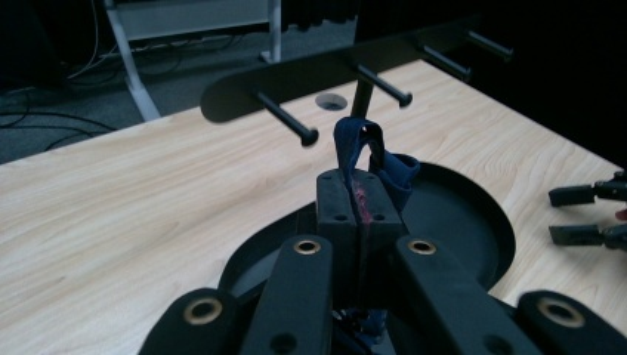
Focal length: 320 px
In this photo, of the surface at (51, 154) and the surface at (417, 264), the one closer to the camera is the surface at (417, 264).
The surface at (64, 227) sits 30 centimeters from the camera.
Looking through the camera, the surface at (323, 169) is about 39 centimeters away.
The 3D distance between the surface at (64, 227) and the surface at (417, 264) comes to 35 centimeters.
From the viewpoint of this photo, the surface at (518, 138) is 47 centimeters away.
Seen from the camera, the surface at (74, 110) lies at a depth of 141 centimeters.
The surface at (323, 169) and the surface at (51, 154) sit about 31 centimeters from each other.
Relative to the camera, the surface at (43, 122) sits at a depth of 134 centimeters.
